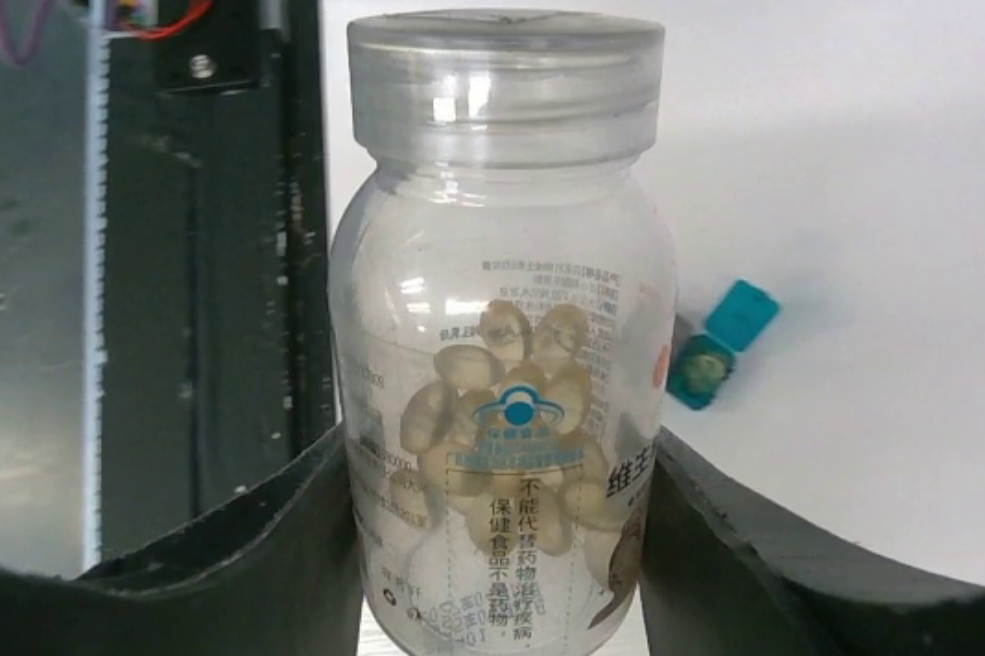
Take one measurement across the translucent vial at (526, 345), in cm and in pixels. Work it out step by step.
Actual size ≈ 4.8 cm
Opposite edges: (338, 345), (668, 345)
Apparent size = 668 − 338 = 330 px
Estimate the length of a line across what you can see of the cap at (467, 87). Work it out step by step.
Actual size ≈ 3.8 cm
Opposite edges: (353, 87), (657, 87)
Apparent size = 657 − 353 = 304 px
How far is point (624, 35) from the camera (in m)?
0.083
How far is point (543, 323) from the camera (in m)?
0.089
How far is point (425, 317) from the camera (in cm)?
8.9
